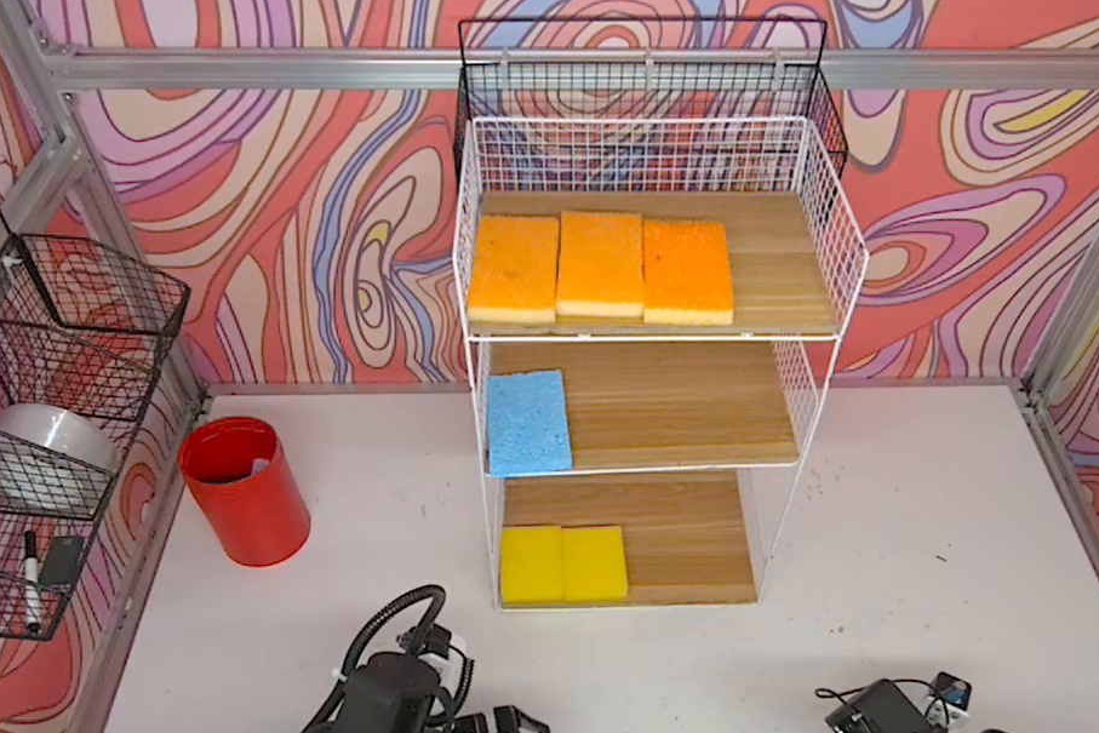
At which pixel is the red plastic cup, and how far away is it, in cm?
(259, 516), 103.2 cm
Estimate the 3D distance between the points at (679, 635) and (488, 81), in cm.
62.5
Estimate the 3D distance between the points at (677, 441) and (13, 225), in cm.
66.0
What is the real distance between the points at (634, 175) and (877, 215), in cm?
30.8
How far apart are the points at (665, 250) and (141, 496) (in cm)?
78.2
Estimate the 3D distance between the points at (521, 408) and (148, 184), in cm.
54.6
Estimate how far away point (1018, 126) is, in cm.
100.9
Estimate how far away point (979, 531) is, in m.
1.10
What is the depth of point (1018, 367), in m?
1.29
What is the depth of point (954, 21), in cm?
91.9
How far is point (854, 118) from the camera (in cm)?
100.6
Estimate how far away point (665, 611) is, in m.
1.02
